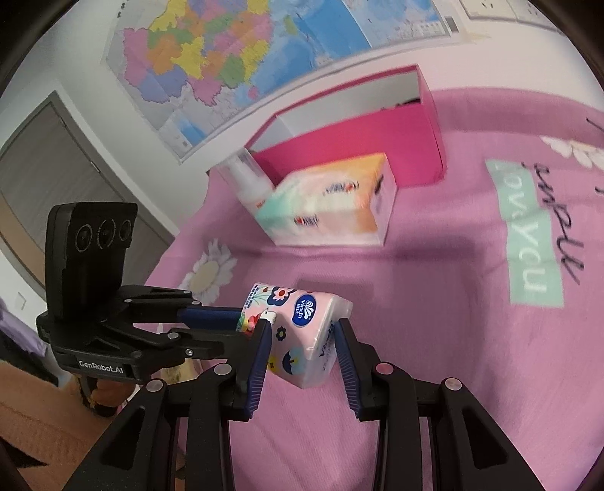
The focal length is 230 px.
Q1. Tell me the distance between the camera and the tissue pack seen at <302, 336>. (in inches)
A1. I'd say 4.5 inches.

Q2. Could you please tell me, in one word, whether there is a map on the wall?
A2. Yes

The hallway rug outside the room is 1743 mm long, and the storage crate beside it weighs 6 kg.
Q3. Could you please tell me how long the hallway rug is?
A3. The hallway rug is 1743 mm long.

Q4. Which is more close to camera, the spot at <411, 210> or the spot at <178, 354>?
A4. That would be the spot at <178, 354>.

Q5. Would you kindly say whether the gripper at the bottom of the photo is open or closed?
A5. Partly open

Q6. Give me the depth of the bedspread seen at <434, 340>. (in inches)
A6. Maybe 5.0 inches.

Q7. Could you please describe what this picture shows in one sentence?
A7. Black gripper jaws are around a small floral pack above a pinkish-purple cloth, with a pastel pack and a bright pink open box behind it and a colourful map on the wall.

